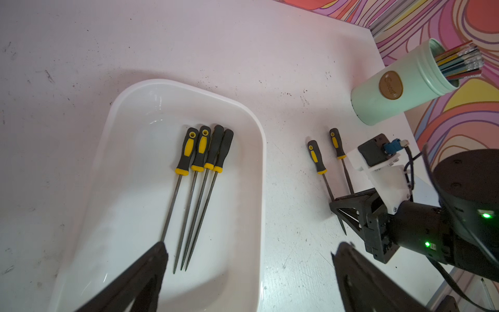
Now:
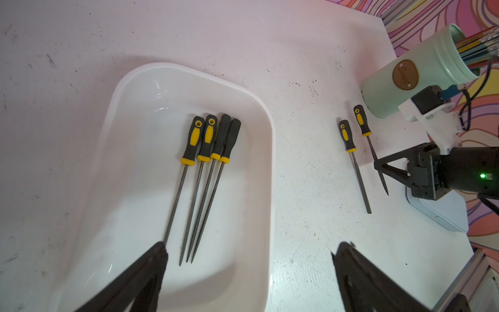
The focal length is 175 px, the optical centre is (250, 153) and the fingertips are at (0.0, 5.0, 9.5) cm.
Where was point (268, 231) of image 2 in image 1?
[259, 238]
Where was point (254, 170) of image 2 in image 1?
[246, 179]
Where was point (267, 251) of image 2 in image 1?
[258, 257]
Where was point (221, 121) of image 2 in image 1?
[215, 132]
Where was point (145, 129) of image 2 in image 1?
[140, 140]
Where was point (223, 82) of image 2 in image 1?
[216, 96]
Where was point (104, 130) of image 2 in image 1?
[102, 143]
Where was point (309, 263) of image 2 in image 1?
[301, 269]
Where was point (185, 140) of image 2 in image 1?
[179, 150]
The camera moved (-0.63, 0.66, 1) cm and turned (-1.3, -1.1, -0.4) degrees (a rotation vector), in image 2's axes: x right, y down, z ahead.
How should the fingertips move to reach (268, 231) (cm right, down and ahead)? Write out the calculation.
In image 1: (259, 238)
Lens distortion: small
With the camera's turn undone = (259, 238) rotated by (1.3, 1.1, 0.4) degrees = (262, 233)
Disparity in x = 262 - 268 = -6 px, too small to triangulate
Depth by eye: about 19.3 cm
Right of the camera: about 2.0 cm
Down from the camera: about 8.0 cm
Offset = (right, down, depth) - fingertips = (2.0, 8.0, 19.3) - (0.0, 5.0, 9.5) = (2.0, 3.0, 9.8) cm
Would closing now pinch that exact spot? no
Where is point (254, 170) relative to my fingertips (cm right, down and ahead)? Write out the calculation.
In image 1: (246, 179)
Lens distortion: small
With the camera's turn undone = (246, 179) rotated by (1.3, 1.1, 0.4) degrees = (249, 175)
Disparity in x = 249 - 254 = -5 px, too small to triangulate
Depth by eye: about 24.7 cm
Right of the camera: about 0.5 cm
Down from the camera: about 2.2 cm
Offset = (right, down, depth) - fingertips = (0.5, 2.2, 24.7) - (0.0, 5.0, 9.5) = (0.5, -2.8, 15.2) cm
Would closing now pinch that exact spot? no
